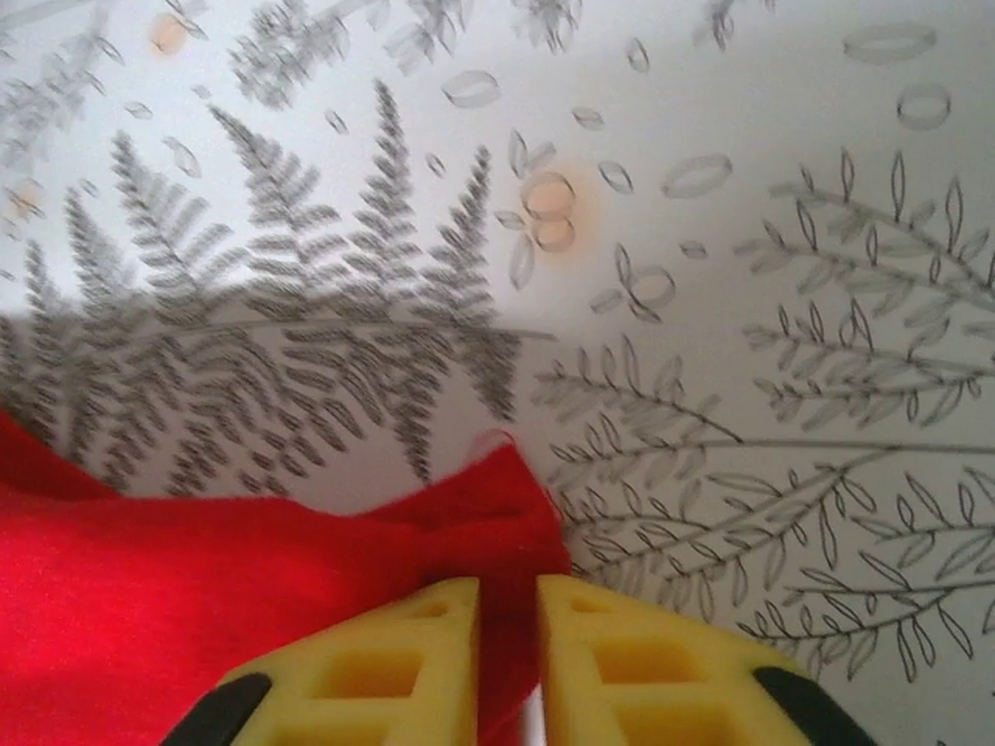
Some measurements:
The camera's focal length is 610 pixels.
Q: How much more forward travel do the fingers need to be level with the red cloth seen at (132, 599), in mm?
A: Estimated 5 mm.
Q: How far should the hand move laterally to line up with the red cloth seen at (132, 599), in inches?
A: It's 2.5 in to the left.
